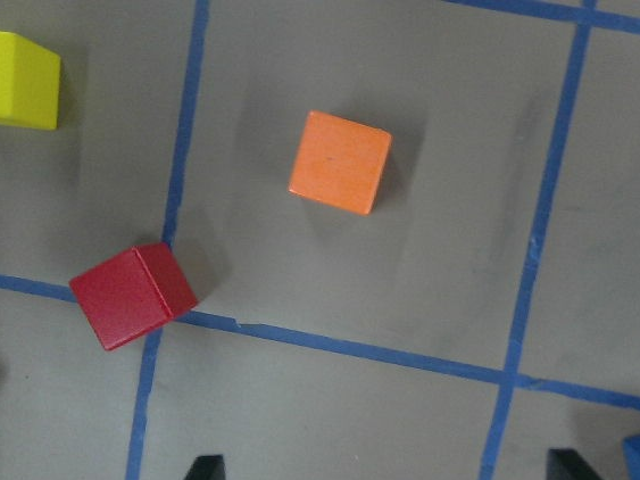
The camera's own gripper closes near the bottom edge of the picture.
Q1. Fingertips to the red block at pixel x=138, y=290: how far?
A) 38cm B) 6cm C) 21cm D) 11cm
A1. C)

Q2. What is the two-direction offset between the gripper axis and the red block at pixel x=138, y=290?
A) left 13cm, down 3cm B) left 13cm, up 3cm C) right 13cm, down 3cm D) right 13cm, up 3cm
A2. B)

